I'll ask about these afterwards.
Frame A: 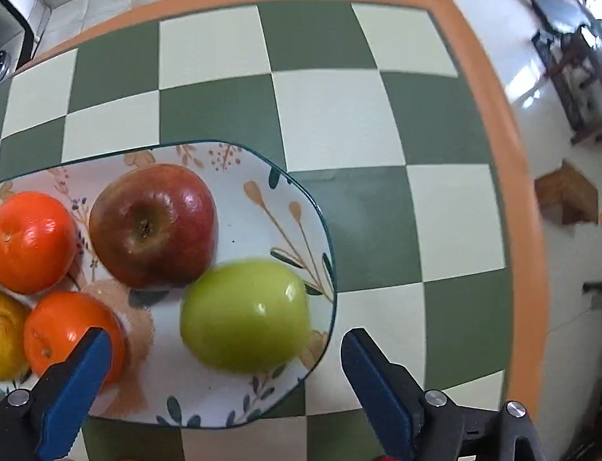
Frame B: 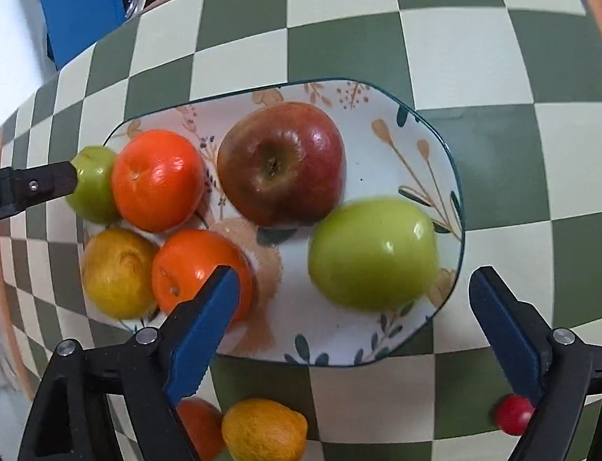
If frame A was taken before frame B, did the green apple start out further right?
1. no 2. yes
1. no

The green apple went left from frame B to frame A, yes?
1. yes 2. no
1. yes

